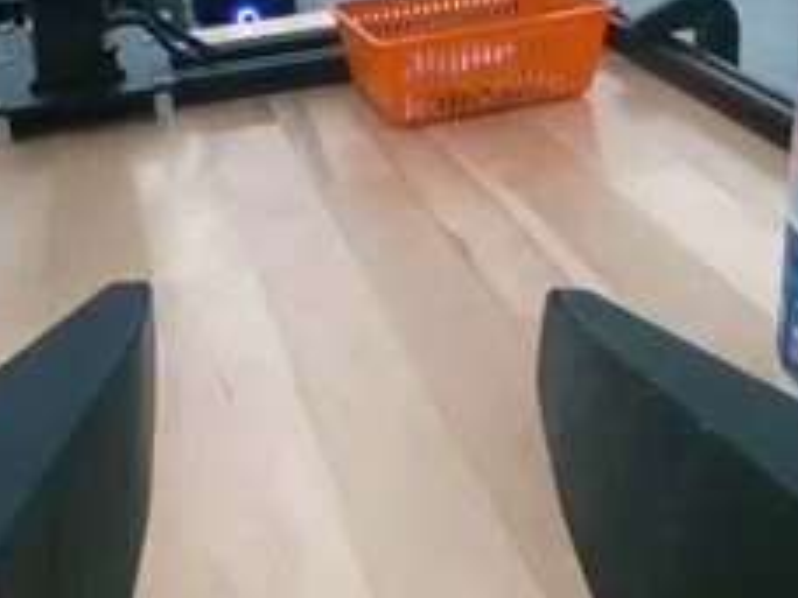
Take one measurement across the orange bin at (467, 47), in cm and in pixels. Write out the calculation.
True size: about 15.3 cm
Opposite edges: (352, 66), (608, 26)
Apparent size = sqrt((608 - 352)^2 + (66 - 26)^2) = 259 px
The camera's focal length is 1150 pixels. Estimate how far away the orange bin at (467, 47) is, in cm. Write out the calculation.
Distance = focal length * true size / apparent size = 1150 * 15.3 / 259 = 67.9 cm
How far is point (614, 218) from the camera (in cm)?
53.5
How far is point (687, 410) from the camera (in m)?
0.078
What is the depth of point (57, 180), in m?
0.657
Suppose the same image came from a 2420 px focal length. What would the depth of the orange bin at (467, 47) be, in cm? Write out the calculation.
Distance = focal length * true size / apparent size = 2420 * 15.3 / 259 = 143.0 cm
